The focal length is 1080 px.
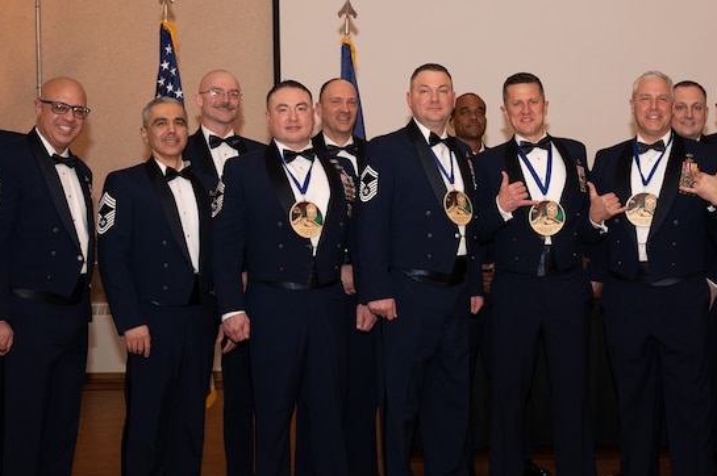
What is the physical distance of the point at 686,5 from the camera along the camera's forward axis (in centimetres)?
794

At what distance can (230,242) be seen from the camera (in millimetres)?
4181

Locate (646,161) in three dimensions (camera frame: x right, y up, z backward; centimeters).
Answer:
(118, 32, -431)

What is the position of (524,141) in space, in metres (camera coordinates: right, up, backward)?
(0.69, 0.40, -4.44)

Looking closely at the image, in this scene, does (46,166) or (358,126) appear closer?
(46,166)

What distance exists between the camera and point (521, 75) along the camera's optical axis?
4.31 m

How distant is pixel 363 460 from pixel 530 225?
4.41 feet

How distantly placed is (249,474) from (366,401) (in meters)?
0.68

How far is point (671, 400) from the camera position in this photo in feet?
14.0

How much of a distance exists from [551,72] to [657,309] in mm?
4165

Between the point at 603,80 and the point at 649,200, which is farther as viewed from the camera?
the point at 603,80

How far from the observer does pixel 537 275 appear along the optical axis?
172 inches

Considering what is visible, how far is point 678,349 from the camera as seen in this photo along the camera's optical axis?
419cm

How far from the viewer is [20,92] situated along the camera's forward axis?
8395 millimetres

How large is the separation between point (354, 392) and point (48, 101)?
175 cm

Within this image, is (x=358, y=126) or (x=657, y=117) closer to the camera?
(x=657, y=117)

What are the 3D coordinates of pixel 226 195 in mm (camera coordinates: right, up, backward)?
(-495, 163, -4205)

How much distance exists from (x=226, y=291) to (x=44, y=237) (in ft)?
2.20

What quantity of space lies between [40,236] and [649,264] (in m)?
2.29

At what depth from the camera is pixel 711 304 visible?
4481mm

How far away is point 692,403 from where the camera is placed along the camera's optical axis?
422 cm
